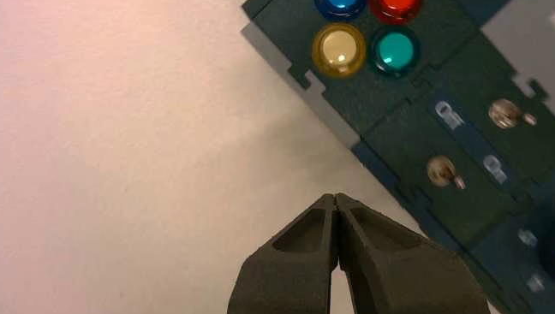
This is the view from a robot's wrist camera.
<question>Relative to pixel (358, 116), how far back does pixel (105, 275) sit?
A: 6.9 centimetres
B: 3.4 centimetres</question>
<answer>A: 6.9 centimetres</answer>
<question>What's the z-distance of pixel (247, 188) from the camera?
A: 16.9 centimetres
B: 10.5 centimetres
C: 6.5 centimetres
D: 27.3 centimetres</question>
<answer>D: 27.3 centimetres</answer>
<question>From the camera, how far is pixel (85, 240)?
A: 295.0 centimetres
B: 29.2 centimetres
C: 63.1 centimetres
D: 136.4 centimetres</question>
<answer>B: 29.2 centimetres</answer>
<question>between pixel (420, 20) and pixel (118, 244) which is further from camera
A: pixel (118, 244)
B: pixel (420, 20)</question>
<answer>A: pixel (118, 244)</answer>
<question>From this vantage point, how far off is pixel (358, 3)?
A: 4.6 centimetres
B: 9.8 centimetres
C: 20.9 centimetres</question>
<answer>C: 20.9 centimetres</answer>
